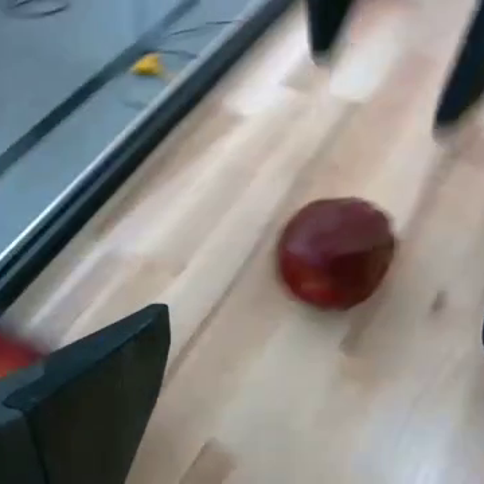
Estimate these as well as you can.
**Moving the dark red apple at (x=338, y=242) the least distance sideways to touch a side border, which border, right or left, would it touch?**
right

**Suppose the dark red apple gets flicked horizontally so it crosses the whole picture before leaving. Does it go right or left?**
left

